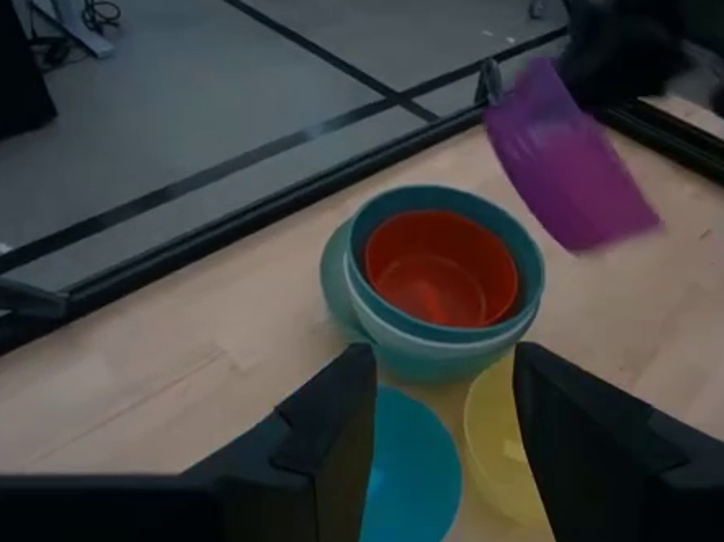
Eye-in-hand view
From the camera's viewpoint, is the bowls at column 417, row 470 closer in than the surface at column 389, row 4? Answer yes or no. yes
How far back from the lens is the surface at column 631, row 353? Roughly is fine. It's about 450 mm away.
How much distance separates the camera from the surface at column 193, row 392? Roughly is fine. 406 mm from the camera.
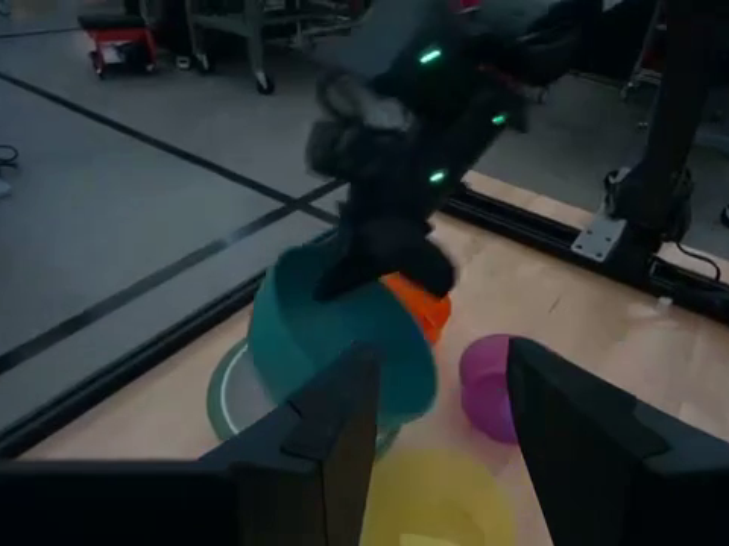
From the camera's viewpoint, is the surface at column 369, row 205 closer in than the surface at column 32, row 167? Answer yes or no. yes
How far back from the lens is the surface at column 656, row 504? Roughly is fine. It's about 53 mm away.
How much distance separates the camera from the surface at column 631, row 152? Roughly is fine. 3166 mm from the camera.
